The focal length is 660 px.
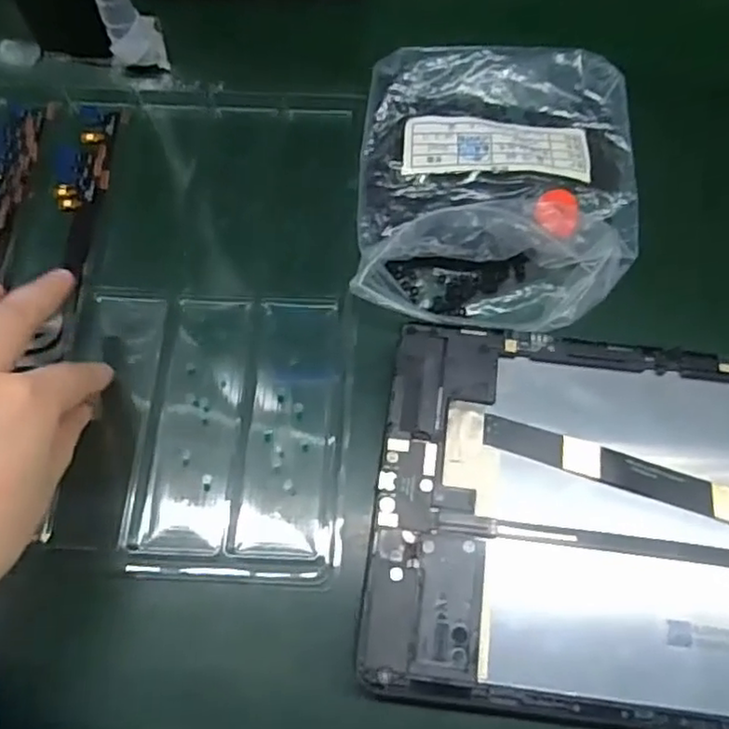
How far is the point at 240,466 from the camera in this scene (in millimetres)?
301

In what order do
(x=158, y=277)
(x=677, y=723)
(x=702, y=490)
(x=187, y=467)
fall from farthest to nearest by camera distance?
(x=158, y=277) → (x=187, y=467) → (x=702, y=490) → (x=677, y=723)

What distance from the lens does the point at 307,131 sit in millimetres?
372

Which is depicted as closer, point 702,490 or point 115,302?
point 702,490

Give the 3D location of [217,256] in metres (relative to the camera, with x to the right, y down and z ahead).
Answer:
(-0.076, -0.056, 0.345)

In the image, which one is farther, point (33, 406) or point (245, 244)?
point (245, 244)

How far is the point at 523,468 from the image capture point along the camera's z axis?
0.891 feet

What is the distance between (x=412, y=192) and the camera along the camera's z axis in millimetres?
347

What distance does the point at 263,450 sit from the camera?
0.304 meters

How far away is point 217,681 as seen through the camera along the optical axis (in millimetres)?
272

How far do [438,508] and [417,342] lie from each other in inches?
2.89

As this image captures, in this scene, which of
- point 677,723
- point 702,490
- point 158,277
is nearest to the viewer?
point 677,723

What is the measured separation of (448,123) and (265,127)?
0.338 ft

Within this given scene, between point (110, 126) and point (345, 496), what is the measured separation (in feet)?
0.823

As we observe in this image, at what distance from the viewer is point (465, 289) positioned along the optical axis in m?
0.330

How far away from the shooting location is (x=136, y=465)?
0.977 feet

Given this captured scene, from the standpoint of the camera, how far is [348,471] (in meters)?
0.299

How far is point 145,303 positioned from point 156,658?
0.532 feet

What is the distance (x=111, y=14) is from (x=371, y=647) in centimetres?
34.3

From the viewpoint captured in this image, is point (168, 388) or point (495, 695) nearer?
point (495, 695)

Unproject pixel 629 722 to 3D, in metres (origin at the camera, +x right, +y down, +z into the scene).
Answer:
(0.097, 0.130, 0.238)

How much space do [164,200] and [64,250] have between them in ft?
0.187

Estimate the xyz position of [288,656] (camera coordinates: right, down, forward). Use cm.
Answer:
(-3.2, 12.2, 27.8)
